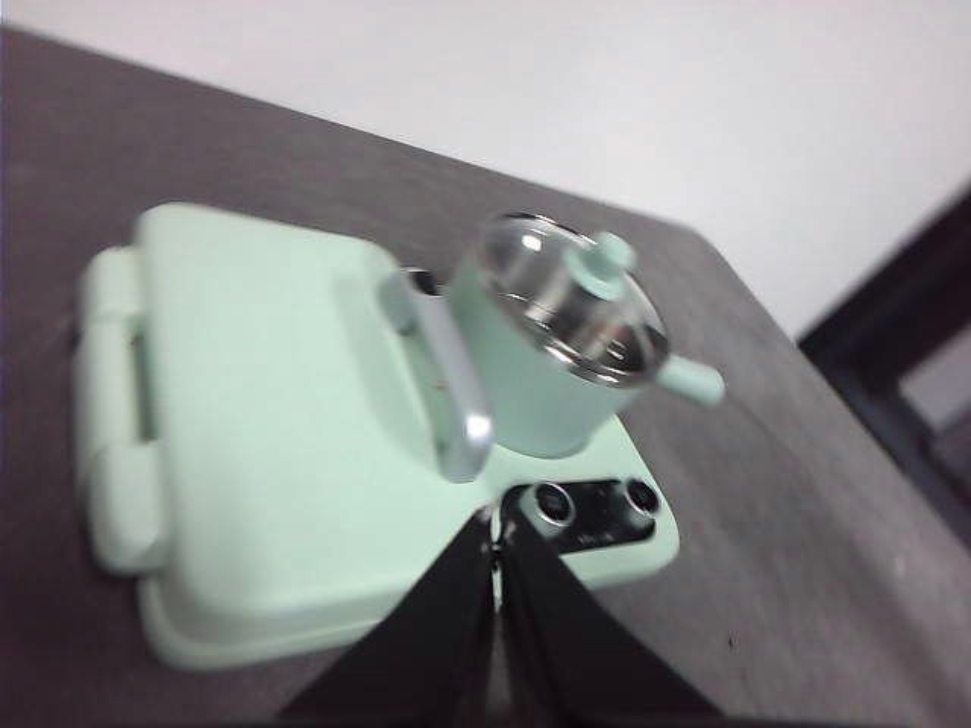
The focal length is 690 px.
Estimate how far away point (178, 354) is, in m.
0.334
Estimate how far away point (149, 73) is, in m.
0.640
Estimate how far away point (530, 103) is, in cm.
84.4
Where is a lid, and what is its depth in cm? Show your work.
Location: (565, 284)
Edges: (485, 225), (665, 354)
Size in pixels = sqrt((665 - 485)^2 + (354 - 225)^2) = 221 px
True size: about 15.3 cm
Distance = focal length * true size / size in pixels = 690 * 15.3 / 221 = 47.8 cm
